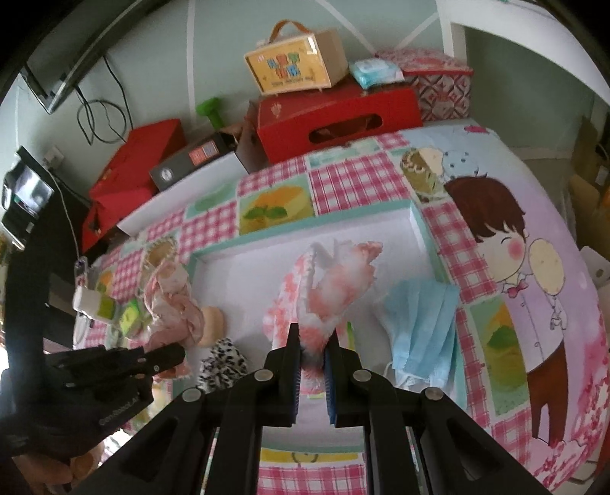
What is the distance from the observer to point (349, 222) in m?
0.257

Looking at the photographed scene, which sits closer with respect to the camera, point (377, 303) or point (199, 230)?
point (377, 303)

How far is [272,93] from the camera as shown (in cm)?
44.9

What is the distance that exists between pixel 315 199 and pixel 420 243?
15.1cm

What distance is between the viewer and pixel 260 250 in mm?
291

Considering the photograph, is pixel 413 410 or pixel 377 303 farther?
pixel 377 303

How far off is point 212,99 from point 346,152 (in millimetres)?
447

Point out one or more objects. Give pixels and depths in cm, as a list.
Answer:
- blue face mask (419, 324): 16.0 cm
- leopard-print scrunchie (223, 360): 21.1 cm

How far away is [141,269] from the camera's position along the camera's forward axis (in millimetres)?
377

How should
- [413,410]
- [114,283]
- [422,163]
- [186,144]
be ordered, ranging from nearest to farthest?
[413,410] < [422,163] < [114,283] < [186,144]

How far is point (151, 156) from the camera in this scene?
427 millimetres

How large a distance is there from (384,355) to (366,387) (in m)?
0.139

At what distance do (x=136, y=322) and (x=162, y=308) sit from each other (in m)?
0.219

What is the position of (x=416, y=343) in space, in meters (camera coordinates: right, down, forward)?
(0.079, 0.055, 0.154)

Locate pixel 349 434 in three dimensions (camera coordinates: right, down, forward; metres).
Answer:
(0.035, 0.147, 0.168)

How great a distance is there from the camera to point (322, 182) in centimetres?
31.4

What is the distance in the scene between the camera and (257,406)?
0.062 metres

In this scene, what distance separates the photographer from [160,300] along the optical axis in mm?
165
